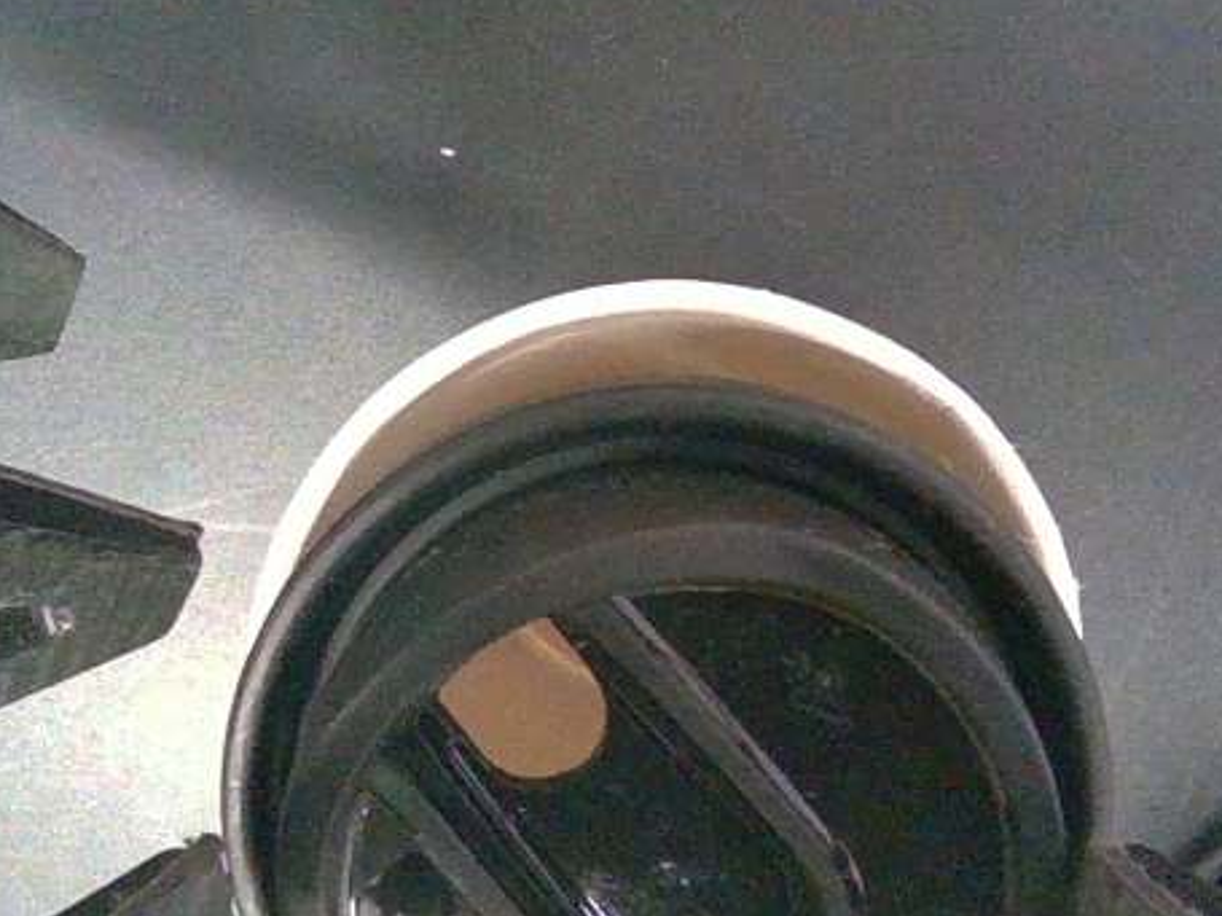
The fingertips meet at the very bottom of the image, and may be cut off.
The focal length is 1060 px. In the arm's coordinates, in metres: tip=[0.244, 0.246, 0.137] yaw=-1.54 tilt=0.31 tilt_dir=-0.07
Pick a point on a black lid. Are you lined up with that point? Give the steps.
Black lid: at (662, 777)
Going straight down, the gripper lands at: (652, 889)
Gap right in the picture ≈ 0.000 m
Gap up in the picture ≈ 0.011 m
Picture right, in the arm's axes = (cos(yaw), sin(yaw)) = (cos(-1.54), sin(-1.54)) = (0.031, -1.000)
Picture up, in the arm's axes = (-sin(yaw), cos(yaw)) = (1.000, 0.031)
Move = gap right · picture right + gap up · picture up = 0.000 · (0.031, -1.000) + 0.011 · (1.000, 0.031) = (0.011, 0.000) m
Target = tip + move = (0.244, 0.246) + (0.011, 0.000) = (0.255, 0.246) m
Length of the move = √(0.011² + 0.000²) = 0.011 m
Lined up (within 0.02 m)? 0.011 < 0.02, so yes
